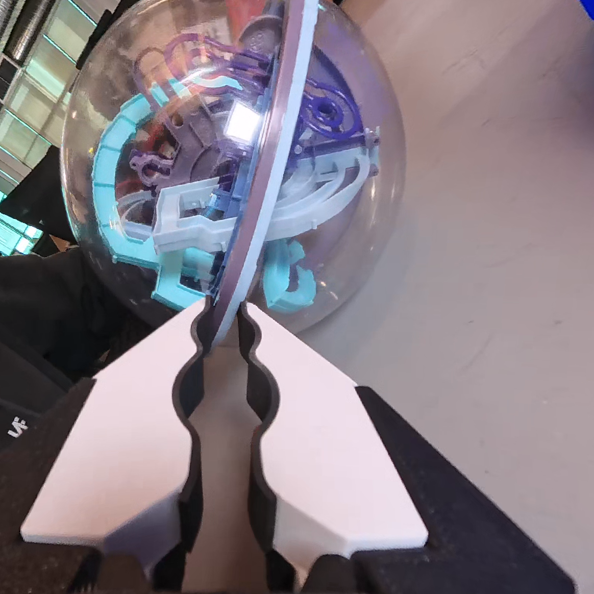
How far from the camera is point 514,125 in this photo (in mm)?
221

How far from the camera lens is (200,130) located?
14.9 cm

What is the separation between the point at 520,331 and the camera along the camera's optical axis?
0.151 metres

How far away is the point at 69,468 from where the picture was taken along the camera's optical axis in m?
0.065

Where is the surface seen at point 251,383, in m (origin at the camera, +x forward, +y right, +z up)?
(0.104, -0.013, -0.023)

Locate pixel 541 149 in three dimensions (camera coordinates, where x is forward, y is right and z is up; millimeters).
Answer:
(198, 96, 58)

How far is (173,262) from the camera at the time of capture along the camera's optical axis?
0.490ft

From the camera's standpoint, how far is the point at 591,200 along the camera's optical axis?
0.166 meters

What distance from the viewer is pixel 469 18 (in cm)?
32.6

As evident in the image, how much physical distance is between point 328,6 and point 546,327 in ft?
0.440

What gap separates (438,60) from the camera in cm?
31.8

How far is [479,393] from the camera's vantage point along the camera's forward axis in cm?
14.6

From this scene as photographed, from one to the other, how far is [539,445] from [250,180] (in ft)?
0.372

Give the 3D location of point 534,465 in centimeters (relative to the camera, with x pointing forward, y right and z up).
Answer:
(12.3, 6.3, -4.8)
